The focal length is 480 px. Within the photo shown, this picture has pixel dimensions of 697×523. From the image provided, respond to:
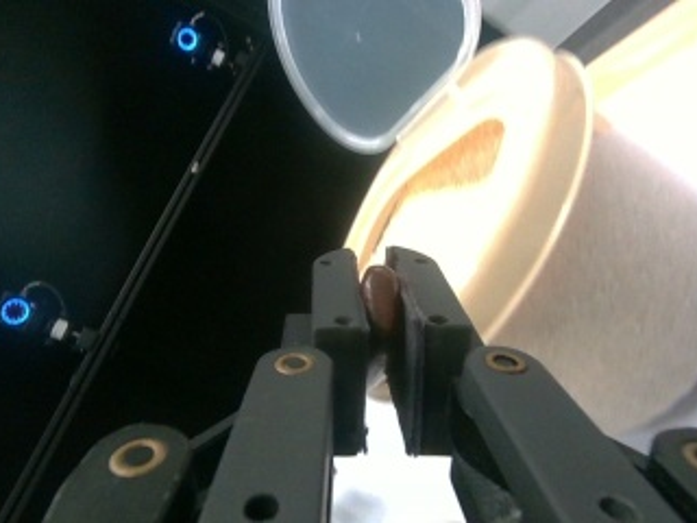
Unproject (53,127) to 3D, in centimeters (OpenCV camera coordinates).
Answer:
(-75.0, -34.1, 116.3)

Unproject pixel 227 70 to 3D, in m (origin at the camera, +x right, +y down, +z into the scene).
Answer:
(-0.364, -0.574, 1.406)

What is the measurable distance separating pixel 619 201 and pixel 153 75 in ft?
4.566

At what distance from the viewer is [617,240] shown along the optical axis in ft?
0.632

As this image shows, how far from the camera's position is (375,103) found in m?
0.314

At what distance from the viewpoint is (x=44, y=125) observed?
115.6 cm

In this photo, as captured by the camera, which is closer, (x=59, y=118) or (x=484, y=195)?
(x=484, y=195)

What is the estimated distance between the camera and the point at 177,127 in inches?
51.27

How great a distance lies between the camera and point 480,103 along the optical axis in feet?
0.789

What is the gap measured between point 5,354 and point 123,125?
635 millimetres

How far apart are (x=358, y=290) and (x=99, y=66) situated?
1439mm

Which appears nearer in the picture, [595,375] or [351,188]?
[595,375]

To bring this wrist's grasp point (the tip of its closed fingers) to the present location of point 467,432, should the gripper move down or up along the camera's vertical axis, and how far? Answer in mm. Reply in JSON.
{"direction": "down", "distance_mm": 20}

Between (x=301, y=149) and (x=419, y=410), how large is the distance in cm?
140.4

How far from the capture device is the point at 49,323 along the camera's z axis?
1.065m

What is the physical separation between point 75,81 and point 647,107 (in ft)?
4.340

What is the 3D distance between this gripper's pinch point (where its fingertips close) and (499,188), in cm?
9.4

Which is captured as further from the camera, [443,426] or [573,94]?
[573,94]

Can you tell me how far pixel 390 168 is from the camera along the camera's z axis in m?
0.330

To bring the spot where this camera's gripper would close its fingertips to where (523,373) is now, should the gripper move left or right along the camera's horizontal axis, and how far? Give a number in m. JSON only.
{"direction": "right", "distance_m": 0.021}

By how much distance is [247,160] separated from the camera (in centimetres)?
135.2

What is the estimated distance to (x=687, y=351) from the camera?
0.210m

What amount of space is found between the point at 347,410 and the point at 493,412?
28 mm

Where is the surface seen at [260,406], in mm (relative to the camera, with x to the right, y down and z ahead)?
(-12, 19, 62)

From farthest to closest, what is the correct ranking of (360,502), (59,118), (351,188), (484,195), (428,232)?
(351,188), (59,118), (360,502), (428,232), (484,195)

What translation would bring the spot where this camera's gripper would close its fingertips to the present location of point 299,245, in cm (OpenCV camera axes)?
(-14.6, -5.3, 124.8)

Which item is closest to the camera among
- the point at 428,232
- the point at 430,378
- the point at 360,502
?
the point at 430,378
